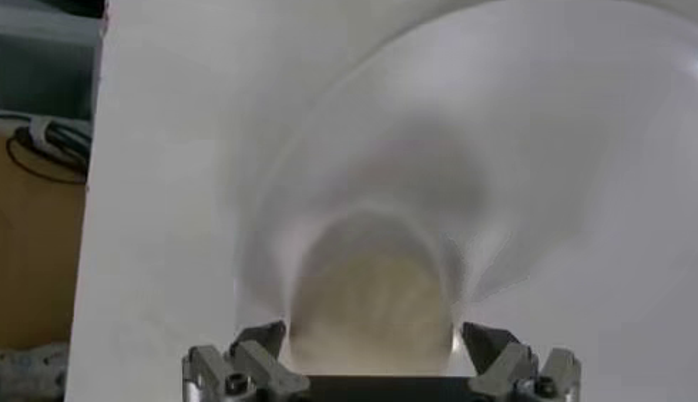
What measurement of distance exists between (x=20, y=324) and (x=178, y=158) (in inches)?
40.43

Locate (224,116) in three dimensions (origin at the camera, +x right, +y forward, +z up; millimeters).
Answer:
(-68, 256, 46)

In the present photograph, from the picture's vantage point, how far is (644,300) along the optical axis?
0.242m

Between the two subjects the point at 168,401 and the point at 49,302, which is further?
the point at 49,302

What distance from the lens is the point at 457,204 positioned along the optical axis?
9.65 inches

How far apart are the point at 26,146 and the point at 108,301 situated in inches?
28.34

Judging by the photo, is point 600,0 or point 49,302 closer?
point 600,0

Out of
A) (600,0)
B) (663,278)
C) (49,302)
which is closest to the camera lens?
(600,0)

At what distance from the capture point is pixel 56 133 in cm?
77.1

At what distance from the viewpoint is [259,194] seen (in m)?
0.231

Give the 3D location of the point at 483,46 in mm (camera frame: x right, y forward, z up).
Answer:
(66, 229, 75)

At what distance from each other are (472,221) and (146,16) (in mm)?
209

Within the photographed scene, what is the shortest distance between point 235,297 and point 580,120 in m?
0.196

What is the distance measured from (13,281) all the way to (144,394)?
0.984 meters

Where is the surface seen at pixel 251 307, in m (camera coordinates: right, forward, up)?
(-0.050, 0.236, -0.054)

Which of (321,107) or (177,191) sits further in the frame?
(177,191)

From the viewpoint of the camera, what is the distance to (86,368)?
10.11 inches

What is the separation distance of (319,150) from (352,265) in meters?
0.061

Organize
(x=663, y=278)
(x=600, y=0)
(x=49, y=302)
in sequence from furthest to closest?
(x=49, y=302) → (x=663, y=278) → (x=600, y=0)

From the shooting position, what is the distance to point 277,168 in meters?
0.231

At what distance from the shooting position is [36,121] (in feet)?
2.521

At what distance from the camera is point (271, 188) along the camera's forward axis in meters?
0.231

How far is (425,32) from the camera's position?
0.226 metres
